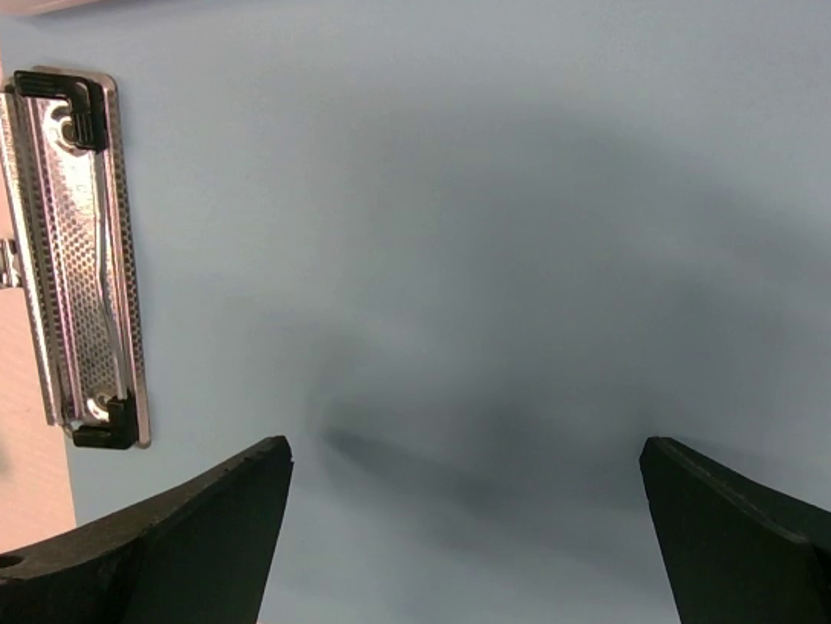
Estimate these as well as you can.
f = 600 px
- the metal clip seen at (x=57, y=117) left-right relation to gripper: left
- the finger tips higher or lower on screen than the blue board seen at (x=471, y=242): lower
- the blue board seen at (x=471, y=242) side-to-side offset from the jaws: right 0.2 cm
